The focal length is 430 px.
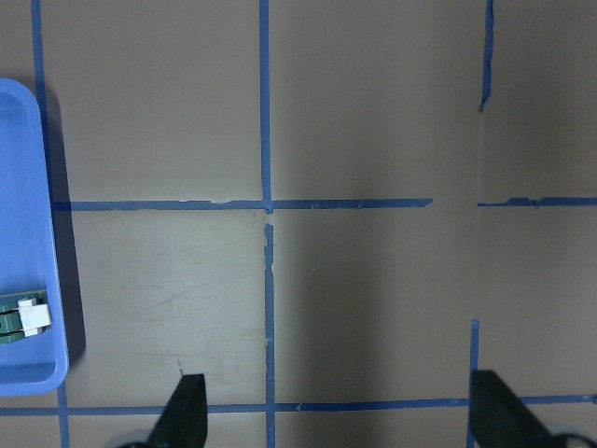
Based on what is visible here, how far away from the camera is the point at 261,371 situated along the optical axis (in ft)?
1.646

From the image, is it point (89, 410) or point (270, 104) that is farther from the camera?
point (89, 410)

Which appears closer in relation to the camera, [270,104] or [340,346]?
[270,104]

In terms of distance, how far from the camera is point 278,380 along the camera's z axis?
504 millimetres

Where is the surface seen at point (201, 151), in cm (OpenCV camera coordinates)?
(-10.9, -8.1, 47.2)

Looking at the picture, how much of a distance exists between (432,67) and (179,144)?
0.943ft

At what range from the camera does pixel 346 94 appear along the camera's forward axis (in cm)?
47.1

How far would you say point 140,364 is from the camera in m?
0.496

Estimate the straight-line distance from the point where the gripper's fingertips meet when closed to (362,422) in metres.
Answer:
0.399

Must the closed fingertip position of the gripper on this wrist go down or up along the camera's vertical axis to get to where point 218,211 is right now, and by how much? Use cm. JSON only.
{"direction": "up", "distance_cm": 7.3}

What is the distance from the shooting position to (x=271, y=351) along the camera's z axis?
1.639 ft

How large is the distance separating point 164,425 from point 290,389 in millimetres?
417

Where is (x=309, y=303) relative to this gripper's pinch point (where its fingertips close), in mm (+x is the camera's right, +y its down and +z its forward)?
(-3, 32, 335)

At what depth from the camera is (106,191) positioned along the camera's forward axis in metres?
0.473

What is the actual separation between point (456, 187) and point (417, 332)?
173mm

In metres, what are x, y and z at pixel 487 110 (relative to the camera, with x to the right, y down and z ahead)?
(0.206, -0.127, 0.478)

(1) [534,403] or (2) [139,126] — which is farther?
(1) [534,403]

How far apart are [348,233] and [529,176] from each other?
214 mm

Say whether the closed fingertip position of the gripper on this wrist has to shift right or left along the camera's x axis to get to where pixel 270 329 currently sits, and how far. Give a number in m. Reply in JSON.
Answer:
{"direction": "left", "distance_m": 0.047}

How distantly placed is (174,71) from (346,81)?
0.184 m

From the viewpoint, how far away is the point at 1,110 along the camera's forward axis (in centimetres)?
45.7

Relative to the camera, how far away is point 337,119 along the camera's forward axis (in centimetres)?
47.4

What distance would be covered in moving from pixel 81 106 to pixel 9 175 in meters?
0.109

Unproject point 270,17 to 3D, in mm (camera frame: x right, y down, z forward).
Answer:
(-33, -221, 460)

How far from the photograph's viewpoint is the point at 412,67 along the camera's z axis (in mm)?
470
